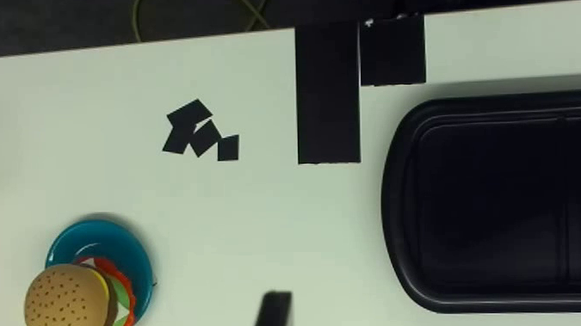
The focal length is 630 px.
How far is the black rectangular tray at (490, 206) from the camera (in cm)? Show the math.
True size ≈ 15.1 cm
Opposite edges: (577, 90), (578, 311)
Apparent size = √((578 − 577)² + (311 − 90)²) = 221 px
Distance from the camera = focal length × true size ÷ apparent size = 630 × 15.1 ÷ 221 = 43.0 cm
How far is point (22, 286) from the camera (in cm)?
54.5
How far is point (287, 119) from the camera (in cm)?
48.7
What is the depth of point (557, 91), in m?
0.447
